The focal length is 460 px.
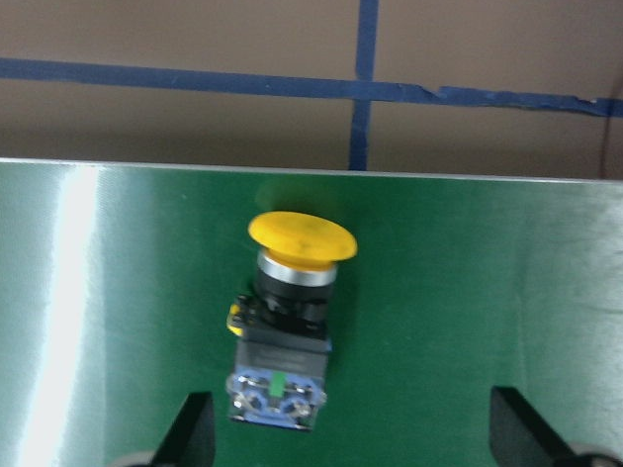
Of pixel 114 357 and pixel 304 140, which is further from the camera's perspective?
pixel 304 140

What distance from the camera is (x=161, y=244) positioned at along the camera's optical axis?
0.623 feet

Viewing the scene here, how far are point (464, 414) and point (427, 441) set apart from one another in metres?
0.021

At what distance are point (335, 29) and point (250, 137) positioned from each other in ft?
0.239

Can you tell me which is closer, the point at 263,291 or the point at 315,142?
the point at 263,291

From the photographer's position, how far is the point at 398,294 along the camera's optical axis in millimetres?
199

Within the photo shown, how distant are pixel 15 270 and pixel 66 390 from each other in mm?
55

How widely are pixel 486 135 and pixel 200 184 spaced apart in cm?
16.4

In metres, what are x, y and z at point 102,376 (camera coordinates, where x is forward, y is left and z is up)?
(0.196, 0.089, -0.061)

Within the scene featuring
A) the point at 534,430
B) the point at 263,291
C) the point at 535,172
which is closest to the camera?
the point at 534,430

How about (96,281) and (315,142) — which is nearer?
(96,281)

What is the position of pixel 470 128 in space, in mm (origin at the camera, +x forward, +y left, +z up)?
(257, -89, 59)

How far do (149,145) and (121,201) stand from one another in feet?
0.238

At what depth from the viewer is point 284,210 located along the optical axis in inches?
7.52

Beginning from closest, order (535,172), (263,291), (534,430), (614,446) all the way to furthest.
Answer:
(534,430)
(263,291)
(614,446)
(535,172)

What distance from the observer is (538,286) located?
0.665 feet

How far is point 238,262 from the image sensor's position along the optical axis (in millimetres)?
193

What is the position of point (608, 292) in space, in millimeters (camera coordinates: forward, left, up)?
(205, -134, -26)

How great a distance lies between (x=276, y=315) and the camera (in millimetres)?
183

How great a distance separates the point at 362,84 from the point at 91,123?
0.482 ft

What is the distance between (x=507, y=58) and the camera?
25.2 cm

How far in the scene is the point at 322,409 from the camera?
0.666ft

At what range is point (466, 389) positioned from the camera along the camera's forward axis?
207mm
